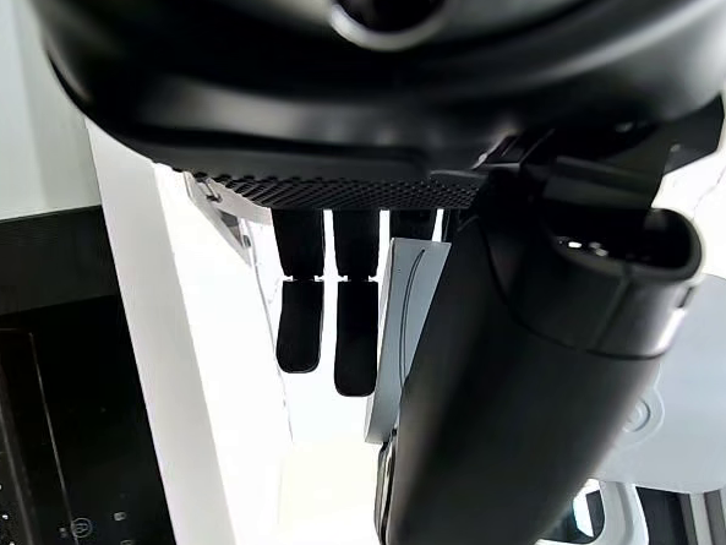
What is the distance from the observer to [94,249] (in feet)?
1.02

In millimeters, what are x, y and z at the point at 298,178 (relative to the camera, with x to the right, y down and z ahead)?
(-13, -19, 75)

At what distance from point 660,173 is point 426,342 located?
0.05 metres

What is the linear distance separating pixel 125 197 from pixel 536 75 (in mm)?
321

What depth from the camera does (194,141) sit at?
6.4cm

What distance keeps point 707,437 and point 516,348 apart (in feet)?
0.35

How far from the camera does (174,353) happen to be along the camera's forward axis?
28.7cm

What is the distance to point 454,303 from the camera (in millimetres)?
72

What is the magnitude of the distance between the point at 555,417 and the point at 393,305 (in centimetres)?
7.0

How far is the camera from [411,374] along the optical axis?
0.290ft

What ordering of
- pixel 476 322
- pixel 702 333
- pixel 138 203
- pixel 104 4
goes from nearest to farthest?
pixel 104 4 < pixel 476 322 < pixel 702 333 < pixel 138 203

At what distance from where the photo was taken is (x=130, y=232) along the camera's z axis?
294 mm

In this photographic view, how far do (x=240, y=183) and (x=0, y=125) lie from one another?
1.184ft

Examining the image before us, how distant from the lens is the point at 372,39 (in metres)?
0.05

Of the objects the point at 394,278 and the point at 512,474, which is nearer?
the point at 512,474

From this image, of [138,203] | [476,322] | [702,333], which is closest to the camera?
[476,322]

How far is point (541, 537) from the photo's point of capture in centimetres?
7.8

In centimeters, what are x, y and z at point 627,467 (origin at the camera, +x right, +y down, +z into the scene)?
(9.1, 6.7, 12.0)

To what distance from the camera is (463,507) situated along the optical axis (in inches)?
3.19

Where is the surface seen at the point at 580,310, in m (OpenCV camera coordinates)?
(0.035, 0.006, 0.058)

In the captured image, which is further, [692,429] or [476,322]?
[692,429]

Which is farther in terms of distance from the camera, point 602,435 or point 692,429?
point 692,429

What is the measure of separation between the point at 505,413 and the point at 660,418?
0.287 feet
